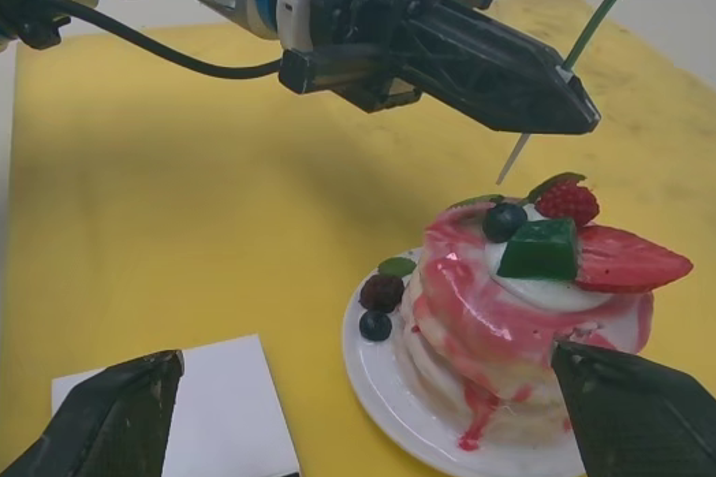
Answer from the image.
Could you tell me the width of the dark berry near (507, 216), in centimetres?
Approximately 1.4 centimetres.

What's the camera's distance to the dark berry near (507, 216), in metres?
0.178 metres from the camera.

